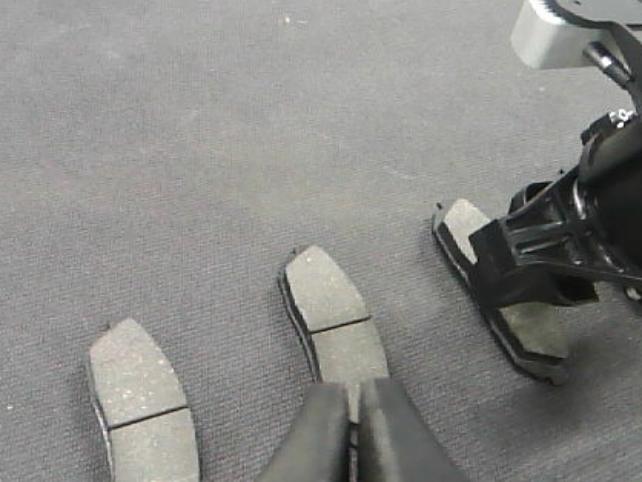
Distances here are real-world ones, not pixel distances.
Please determine how far apart the point at (438,332) and the point at (6,395) are.
19.7 cm

Please determine how far apart the point at (546,280) and the point at (559,131) are.
18.8 cm

Please determine how far apart the point at (281,347) and the point at (521,340) are.
11.5 cm

Give the depth of the point at (515,111) relative to the camera.
49.4 cm

depth from camera for the point at (281,347)
35.7 cm

Which sits in front relative to the camera, the point at (559,131) or the point at (546,280)?
The point at (546,280)

